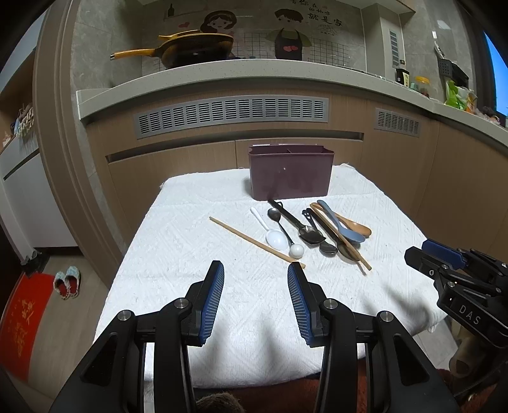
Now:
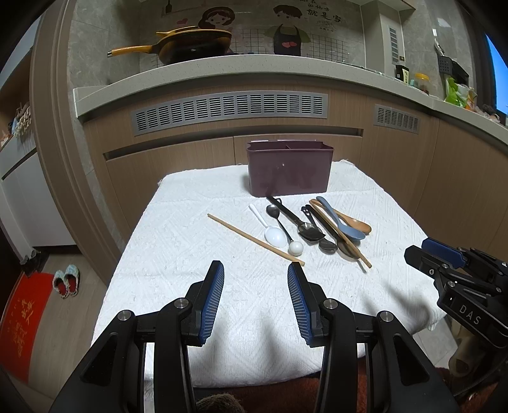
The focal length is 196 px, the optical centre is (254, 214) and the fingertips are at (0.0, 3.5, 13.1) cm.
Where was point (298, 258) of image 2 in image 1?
[299, 260]
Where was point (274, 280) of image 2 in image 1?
[275, 283]
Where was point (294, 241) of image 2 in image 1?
[295, 244]
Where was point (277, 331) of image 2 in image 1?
[278, 332]
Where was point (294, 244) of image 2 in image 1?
[295, 247]
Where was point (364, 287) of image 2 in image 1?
[364, 289]
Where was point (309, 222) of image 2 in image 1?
[309, 225]
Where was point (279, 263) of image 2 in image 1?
[280, 265]
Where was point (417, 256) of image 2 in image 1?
[417, 257]
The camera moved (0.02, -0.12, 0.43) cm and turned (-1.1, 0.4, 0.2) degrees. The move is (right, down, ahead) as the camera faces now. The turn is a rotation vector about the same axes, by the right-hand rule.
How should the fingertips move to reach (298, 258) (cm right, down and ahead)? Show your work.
In image 1: (299, 260)
Lens distortion: small
With the camera's turn undone = (299, 260) rotated by (1.1, -0.4, -0.2) degrees = (298, 256)
Parallax in y = 256 - 258 = -2 px, too small to triangulate
Depth ~ 28.0 cm
Right of the camera ~ 6.5 cm
Down from the camera ~ 6.5 cm
Offset = (right, down, depth) - fingertips = (6.5, 6.5, 28.0) - (0.0, 3.5, 13.1) = (6.5, 3.0, 14.9) cm
Between the fingers? no
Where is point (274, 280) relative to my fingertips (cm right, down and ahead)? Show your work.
In image 1: (275, 283)
Lens distortion: small
With the camera's turn undone = (275, 283) rotated by (1.1, -0.4, -0.2) degrees = (274, 279)
Parallax in y = 279 - 280 = -1 px, too small to triangulate
Depth ~ 24.9 cm
Right of the camera ~ 2.7 cm
Down from the camera ~ 8.8 cm
Offset = (right, down, depth) - fingertips = (2.7, 8.8, 24.9) - (0.0, 3.5, 13.1) = (2.7, 5.3, 11.8) cm
Between the fingers? no
